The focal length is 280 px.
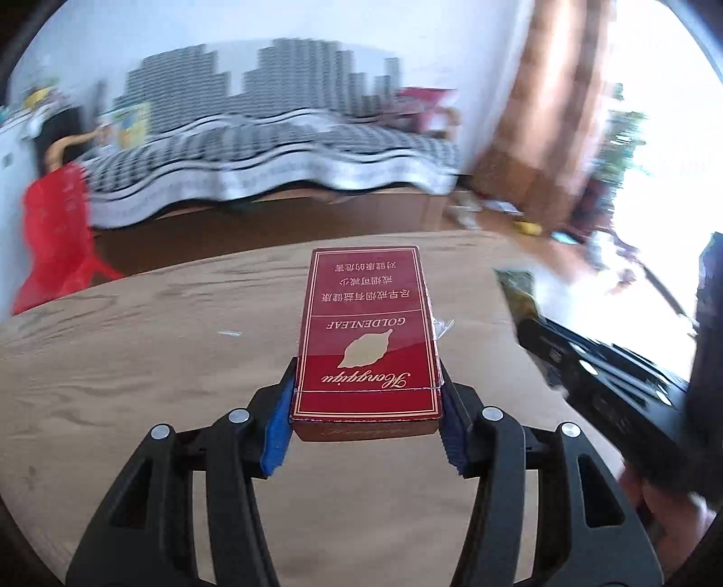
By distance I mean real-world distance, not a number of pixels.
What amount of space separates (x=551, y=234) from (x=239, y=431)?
2.22m

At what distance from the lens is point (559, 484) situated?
0.151 ft

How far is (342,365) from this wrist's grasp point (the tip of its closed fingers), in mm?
29

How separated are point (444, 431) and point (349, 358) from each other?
46 mm

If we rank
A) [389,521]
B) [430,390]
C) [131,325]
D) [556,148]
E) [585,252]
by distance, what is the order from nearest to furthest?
[430,390], [389,521], [131,325], [556,148], [585,252]

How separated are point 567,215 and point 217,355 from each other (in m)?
2.21

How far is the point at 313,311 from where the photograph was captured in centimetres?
12.1

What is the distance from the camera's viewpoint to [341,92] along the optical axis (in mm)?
1138

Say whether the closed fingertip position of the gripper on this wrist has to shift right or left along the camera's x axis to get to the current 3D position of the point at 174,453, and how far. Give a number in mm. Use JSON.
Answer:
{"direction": "left", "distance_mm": 54}

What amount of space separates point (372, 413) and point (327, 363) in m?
0.03

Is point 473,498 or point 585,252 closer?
point 473,498

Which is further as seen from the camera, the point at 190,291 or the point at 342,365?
the point at 190,291

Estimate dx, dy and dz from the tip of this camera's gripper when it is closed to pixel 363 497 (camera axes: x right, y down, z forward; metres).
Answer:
(0.000, 0.124, 0.042)

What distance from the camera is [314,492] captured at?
17.0 centimetres

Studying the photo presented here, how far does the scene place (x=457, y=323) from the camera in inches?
12.84

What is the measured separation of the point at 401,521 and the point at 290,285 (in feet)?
0.92

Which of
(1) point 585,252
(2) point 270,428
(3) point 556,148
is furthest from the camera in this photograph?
(1) point 585,252

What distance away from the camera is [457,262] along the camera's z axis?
1.393ft

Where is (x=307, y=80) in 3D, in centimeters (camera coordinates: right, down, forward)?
(-27.0, -103.8, 104.3)

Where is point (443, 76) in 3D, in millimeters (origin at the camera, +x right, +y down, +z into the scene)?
(549, -1462, 1399)

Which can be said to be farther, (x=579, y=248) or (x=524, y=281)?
(x=579, y=248)

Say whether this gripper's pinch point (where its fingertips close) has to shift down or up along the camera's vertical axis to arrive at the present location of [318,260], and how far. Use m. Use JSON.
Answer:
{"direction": "up", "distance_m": 0.052}

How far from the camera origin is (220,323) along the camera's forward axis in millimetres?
273

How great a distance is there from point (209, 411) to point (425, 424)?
0.20m

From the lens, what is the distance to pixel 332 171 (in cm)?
85.8

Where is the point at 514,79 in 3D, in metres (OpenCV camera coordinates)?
(1.189, -1.674, 1.444)

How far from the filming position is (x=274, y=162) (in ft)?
2.55
